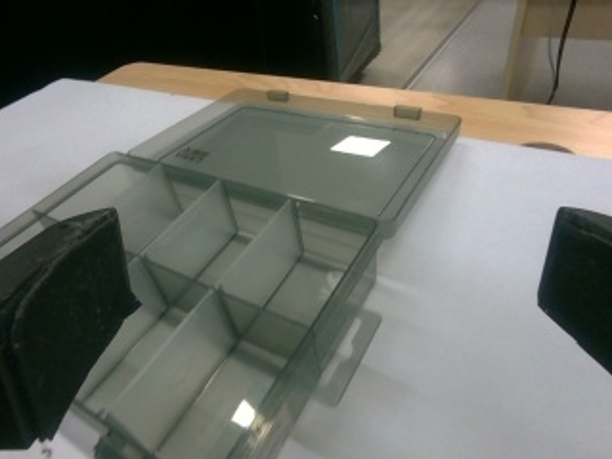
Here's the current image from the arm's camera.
The z-distance from the camera to the spot at pixel (x=142, y=121) is 40.4 cm.
Between the spot at pixel (x=157, y=37) and the spot at pixel (x=180, y=253), the one closer to the camera is the spot at pixel (x=180, y=253).
A straight line from the spot at pixel (x=521, y=113) to the spot at pixel (x=157, y=37) would be 109.4 cm long.
The distance separating the spot at pixel (x=350, y=48) and the spot at pixel (x=438, y=50) is roughly 61.5 cm.
